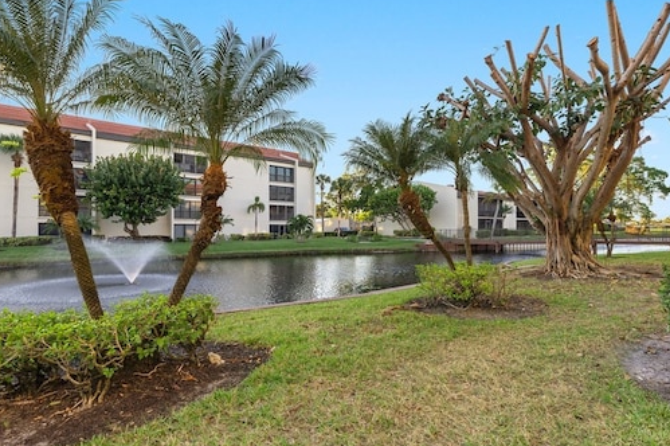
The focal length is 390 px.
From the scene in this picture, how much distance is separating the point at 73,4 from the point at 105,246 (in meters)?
28.7

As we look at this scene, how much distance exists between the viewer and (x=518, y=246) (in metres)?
39.1

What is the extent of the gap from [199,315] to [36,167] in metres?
2.94

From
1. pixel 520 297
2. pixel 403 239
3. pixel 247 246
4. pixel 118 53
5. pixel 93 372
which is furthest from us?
pixel 403 239

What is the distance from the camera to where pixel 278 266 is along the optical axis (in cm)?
2189

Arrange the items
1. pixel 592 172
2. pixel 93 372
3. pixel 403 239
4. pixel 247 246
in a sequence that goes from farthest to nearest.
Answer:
1. pixel 403 239
2. pixel 247 246
3. pixel 592 172
4. pixel 93 372

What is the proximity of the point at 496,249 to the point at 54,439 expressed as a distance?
121ft

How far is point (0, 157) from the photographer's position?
33.8 m

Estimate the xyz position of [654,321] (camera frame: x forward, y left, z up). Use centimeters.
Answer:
(585, -504, -156)

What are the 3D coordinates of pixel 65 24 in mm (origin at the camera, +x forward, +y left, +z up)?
(5199, 3433, 2519)

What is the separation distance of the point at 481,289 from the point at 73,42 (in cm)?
735

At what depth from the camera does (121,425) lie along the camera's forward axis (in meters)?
3.20

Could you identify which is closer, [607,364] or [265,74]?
[607,364]

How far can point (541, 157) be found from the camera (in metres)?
11.1

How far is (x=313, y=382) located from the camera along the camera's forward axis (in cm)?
395

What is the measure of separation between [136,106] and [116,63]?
0.88 m

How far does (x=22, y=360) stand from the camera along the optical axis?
3.30 meters

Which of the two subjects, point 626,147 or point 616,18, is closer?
point 616,18

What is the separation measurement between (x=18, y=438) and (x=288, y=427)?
2093 millimetres

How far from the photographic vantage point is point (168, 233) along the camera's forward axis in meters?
41.0

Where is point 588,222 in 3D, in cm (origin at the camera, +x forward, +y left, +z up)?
(1169, -787, 1)

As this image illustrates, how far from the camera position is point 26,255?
24.4m

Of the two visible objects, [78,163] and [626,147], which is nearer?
[626,147]
